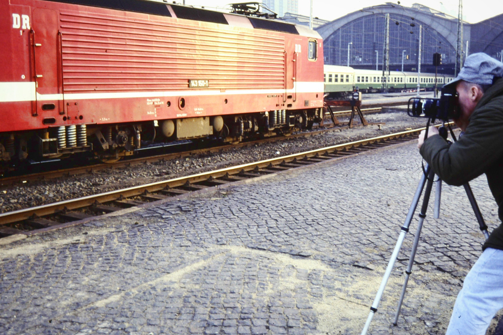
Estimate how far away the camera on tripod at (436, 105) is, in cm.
315.8
